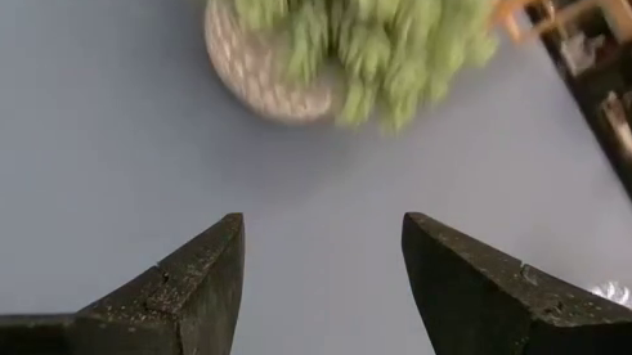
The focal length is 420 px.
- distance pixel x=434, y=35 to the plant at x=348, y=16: 4.7 centimetres.
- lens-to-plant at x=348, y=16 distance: 15.5 centimetres.
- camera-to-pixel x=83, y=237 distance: 16.4 centimetres.
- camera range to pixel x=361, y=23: 15.3 centimetres.
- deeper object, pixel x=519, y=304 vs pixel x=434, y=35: Pixel x=434, y=35.
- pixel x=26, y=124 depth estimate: 16.2 centimetres.
